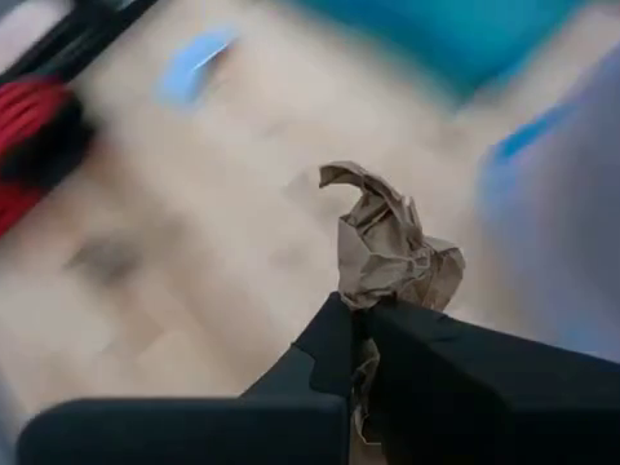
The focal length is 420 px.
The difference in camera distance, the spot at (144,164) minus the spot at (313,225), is 6.3 cm.
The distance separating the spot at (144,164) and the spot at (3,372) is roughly 26.6 cm.
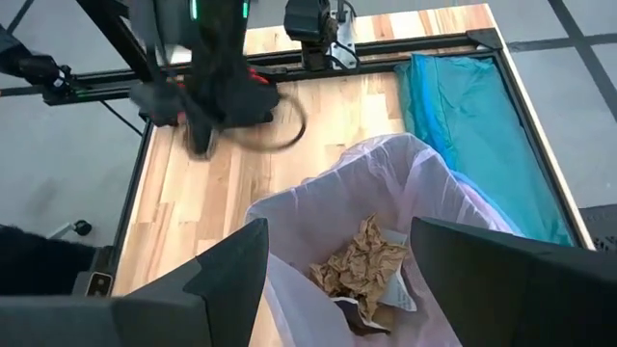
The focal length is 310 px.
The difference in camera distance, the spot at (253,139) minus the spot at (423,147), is 30.8 cm.
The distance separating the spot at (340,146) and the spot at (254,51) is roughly 33.4 cm.
